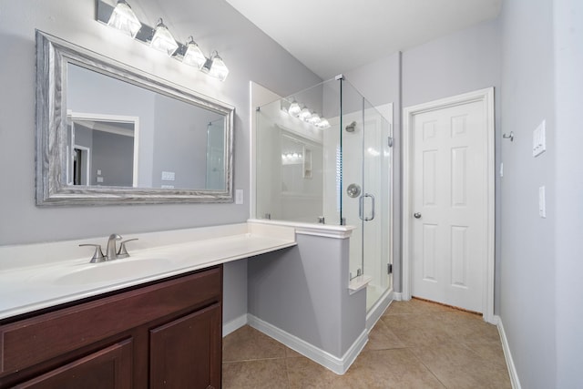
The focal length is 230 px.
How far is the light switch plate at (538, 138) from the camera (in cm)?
92.7
